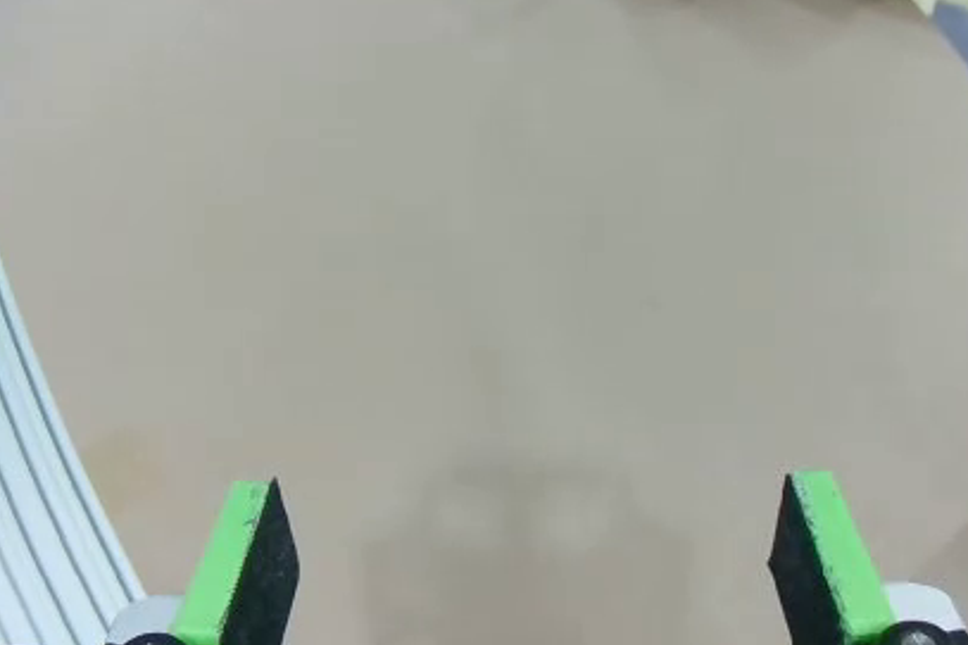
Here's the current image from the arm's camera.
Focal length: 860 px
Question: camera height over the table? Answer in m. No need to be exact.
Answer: The lens's height over the table is 0.45 m.

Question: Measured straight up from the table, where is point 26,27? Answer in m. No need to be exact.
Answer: Measured up from the table, point 26,27 is at 0.00 m.

